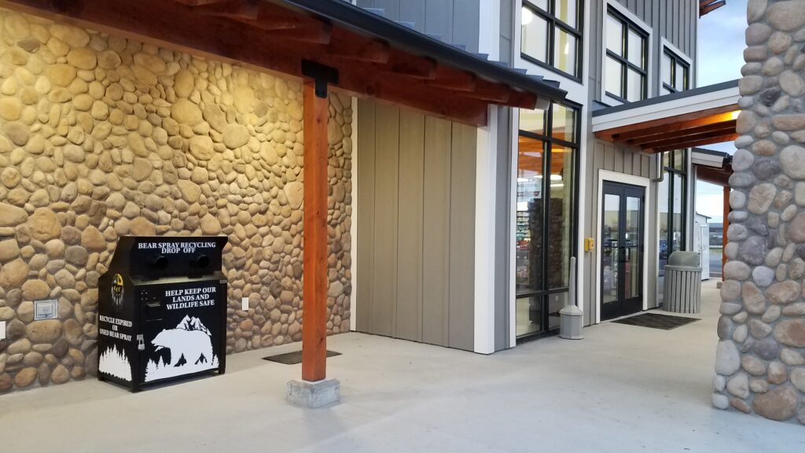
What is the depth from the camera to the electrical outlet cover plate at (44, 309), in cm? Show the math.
Edge pixels: (33, 309), (58, 309)
True span across the view ≈ 19.5 cm
Span in the image = 58 - 33 = 25 px
Focal length ≈ 580 px
Distance = focal length × true span / span in the image = 580 × 19.5 / 25 = 452.4 cm
